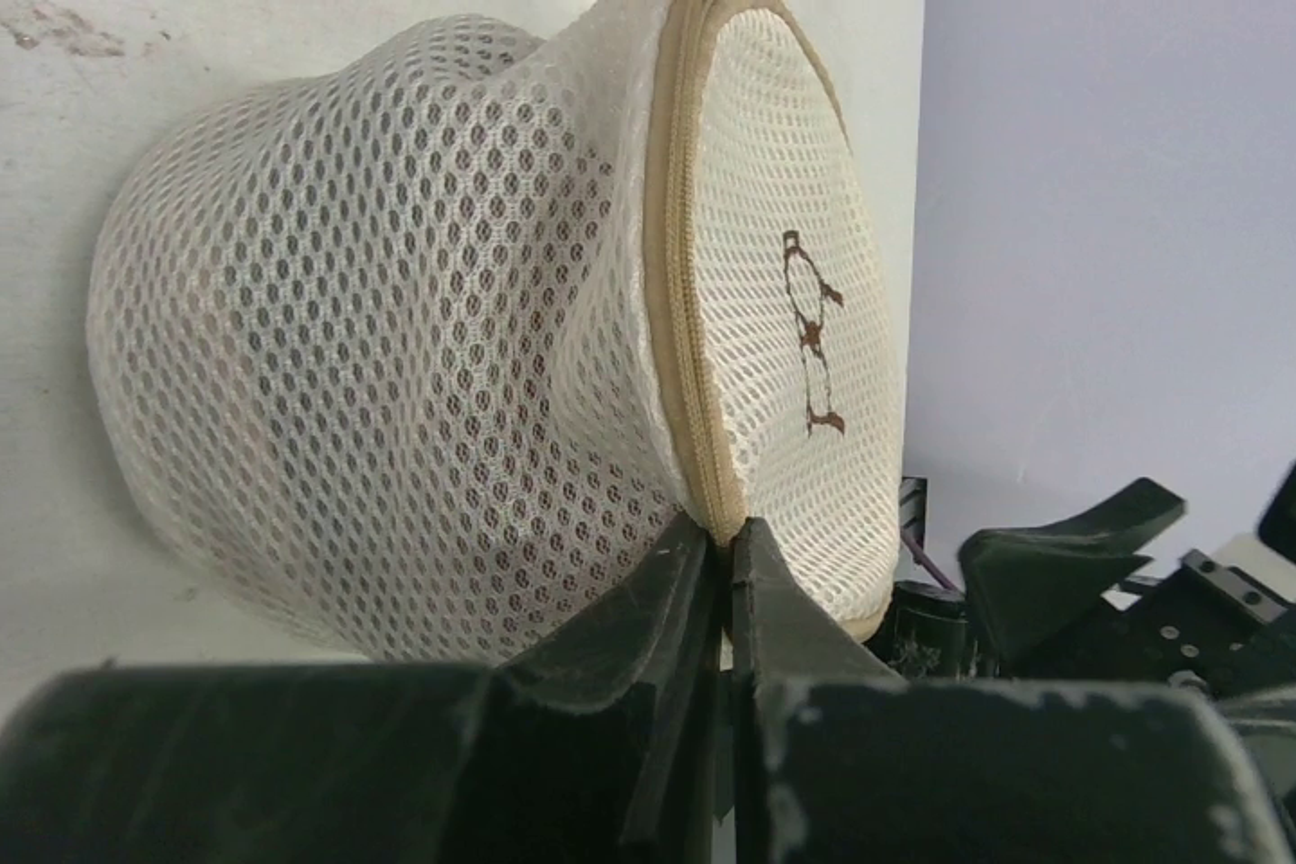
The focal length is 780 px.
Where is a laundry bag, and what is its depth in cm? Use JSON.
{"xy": [488, 306], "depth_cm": 13.7}
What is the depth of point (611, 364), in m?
0.126
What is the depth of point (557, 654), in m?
0.081
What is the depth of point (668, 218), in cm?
12.0
